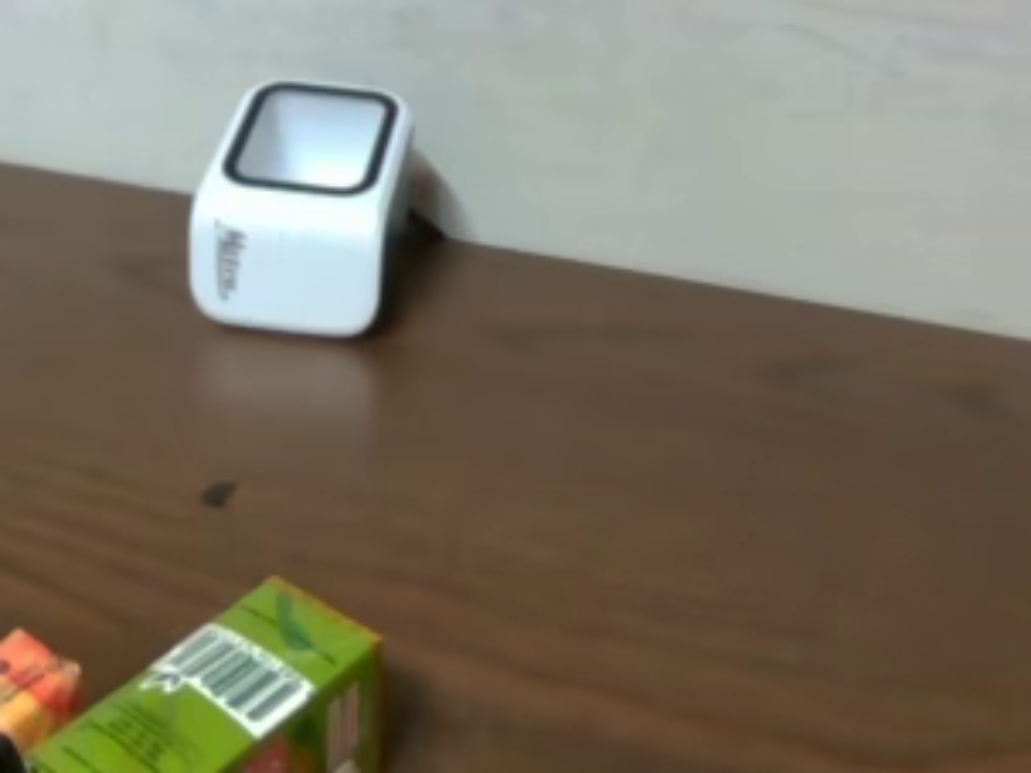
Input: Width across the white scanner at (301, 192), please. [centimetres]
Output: Roughly 8.8 centimeters.
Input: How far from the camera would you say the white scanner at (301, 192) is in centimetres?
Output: Roughly 48.4 centimeters.
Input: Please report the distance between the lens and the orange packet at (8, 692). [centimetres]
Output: Roughly 24.1 centimeters.
